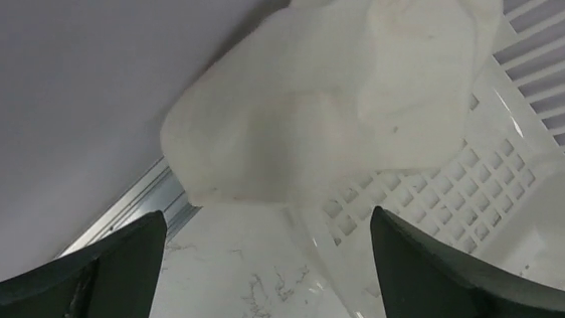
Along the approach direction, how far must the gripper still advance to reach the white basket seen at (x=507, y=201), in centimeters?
16.2
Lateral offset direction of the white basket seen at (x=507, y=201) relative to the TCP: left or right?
right
